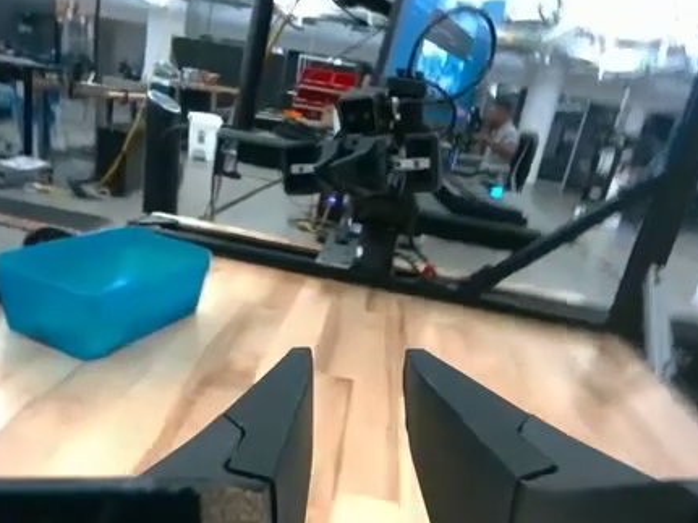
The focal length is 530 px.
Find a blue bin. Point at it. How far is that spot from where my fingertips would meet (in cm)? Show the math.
Where the fingertips would meet: pixel (360, 370), depth ≈ 11.0 cm
Blue bin: pixel (72, 311), depth ≈ 44.1 cm
Ahead = object depth - fingertip depth = 44.1 - 11.0 = 33.1 cm
Right of the fingertips ≈ -21.3 cm
Down from the fingertips ≈ 0.9 cm
Straight-line distance = sqrt(ahead^2 + right^2 + down^2) = sqrt(33.1^2 + (-21.3)^2 + 0.9^2) = 39.4 cm
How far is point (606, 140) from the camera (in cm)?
453.4
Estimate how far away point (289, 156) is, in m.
0.631
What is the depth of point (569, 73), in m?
4.465
